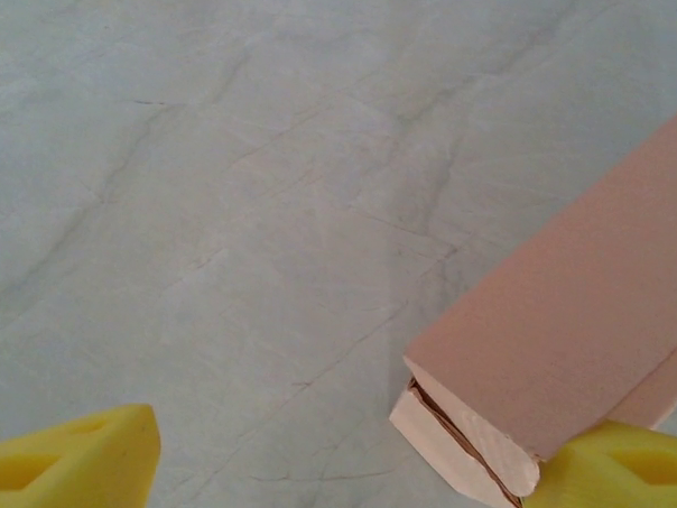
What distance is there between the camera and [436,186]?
234mm

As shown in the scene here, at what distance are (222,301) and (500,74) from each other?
204mm

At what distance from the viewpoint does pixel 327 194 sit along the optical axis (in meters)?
0.234

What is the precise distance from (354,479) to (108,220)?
0.180m

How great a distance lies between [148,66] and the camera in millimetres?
274

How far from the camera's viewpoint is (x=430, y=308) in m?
0.209

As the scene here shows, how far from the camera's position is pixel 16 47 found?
11.20 inches

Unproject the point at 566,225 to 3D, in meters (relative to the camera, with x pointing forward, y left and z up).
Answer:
(0.108, -0.056, 0.007)

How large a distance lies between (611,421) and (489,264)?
0.467ft

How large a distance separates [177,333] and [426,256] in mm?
127

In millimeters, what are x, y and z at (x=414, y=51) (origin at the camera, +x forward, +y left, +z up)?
(269, -46, 123)

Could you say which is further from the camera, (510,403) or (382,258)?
(382,258)

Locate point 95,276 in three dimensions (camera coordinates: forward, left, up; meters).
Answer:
(0.222, 0.125, -0.012)

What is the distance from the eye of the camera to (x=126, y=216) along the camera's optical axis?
234 mm

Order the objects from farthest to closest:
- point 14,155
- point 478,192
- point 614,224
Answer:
point 14,155, point 478,192, point 614,224

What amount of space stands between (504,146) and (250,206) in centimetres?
14.2

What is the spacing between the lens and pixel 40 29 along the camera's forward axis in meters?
0.290

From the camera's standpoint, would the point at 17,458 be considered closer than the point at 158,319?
Yes

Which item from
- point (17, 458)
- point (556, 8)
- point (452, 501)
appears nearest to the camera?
point (17, 458)

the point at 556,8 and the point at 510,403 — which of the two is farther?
the point at 556,8

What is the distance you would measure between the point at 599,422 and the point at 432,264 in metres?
0.141

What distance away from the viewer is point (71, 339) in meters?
0.210

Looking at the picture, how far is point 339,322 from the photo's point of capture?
20.9 centimetres
